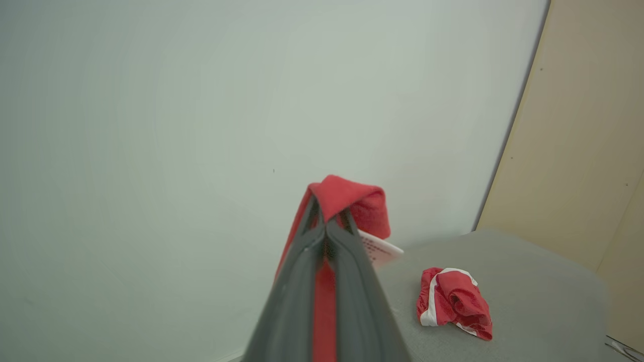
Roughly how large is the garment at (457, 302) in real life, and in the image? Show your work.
Actual size ≈ 12.5 cm
Edges: (452, 323), (465, 271)
Apparent size = √((465 − 452)² + (323 − 271)²) = 54 px
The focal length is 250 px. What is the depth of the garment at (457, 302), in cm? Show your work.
Depth = focal length × actual size / apparent size = 250 × 12.5 / 54 = 57.9 cm
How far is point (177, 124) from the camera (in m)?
0.449
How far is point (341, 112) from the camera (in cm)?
68.0
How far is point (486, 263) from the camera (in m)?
0.878
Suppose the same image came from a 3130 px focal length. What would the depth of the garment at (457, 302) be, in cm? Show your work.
Depth = focal length × actual size / apparent size = 3130 × 12.5 / 54 = 724.5 cm
